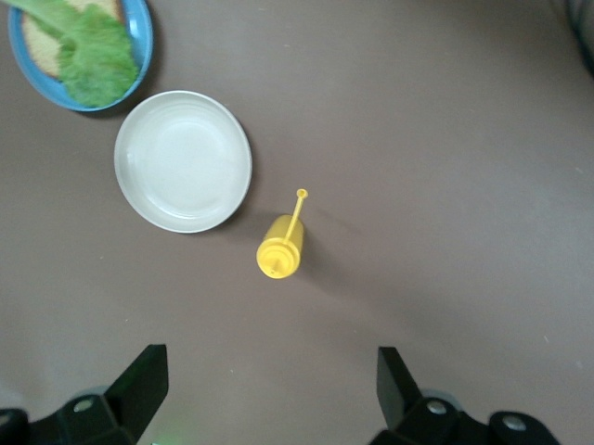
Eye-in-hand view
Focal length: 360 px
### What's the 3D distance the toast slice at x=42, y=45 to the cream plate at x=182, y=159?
0.240 m.

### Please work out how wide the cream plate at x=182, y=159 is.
0.198 m.

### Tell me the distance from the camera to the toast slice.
0.490 m.

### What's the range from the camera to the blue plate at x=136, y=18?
0.483 m.

